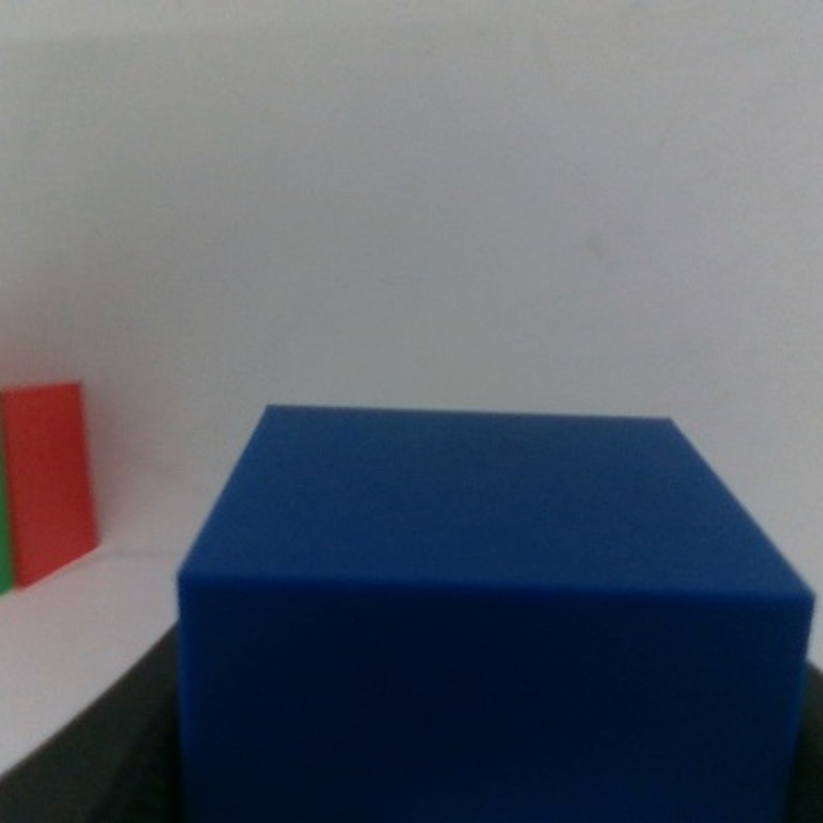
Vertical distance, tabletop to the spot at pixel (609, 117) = 0 millimeters
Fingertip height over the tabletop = 170 millimeters
